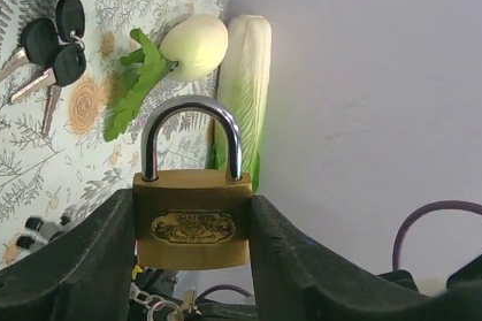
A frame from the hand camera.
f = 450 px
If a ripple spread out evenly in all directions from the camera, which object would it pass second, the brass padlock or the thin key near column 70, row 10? the thin key
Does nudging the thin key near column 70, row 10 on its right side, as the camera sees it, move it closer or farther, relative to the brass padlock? farther
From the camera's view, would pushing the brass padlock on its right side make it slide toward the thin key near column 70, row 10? yes
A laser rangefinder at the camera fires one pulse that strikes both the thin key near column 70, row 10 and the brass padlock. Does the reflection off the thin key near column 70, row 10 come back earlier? no
